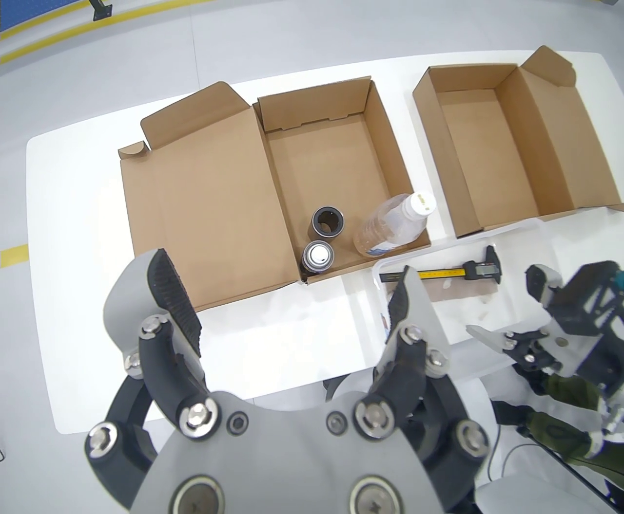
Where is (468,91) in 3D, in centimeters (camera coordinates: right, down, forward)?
(37.7, -36.6, 47.5)

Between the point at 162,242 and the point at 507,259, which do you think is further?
the point at 507,259

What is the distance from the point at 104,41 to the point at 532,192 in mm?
2378

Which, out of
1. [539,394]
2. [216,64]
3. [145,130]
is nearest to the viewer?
[145,130]

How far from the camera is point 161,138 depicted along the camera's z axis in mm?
402

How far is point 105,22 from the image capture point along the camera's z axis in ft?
4.552

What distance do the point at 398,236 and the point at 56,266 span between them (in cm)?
59.5

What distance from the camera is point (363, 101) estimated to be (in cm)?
43.3

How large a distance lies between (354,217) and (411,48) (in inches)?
67.58

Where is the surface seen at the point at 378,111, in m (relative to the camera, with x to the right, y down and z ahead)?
(0.149, -0.265, 0.408)

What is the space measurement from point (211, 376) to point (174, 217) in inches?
11.11

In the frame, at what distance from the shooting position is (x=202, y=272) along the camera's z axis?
1.242ft

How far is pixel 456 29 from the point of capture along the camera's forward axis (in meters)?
1.444

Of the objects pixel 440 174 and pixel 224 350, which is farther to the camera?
pixel 440 174

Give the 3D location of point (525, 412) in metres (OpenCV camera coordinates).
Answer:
(1.108, 0.733, 1.017)

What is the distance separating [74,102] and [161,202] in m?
1.665

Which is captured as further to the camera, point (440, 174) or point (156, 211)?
point (440, 174)

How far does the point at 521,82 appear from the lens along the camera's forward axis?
42.2 centimetres

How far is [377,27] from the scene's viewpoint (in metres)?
1.419

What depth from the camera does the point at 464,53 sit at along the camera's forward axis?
1.626 feet

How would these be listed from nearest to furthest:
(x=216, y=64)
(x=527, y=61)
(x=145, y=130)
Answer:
(x=145, y=130)
(x=527, y=61)
(x=216, y=64)

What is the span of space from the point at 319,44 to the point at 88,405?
1962 mm

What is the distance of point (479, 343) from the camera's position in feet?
1.328
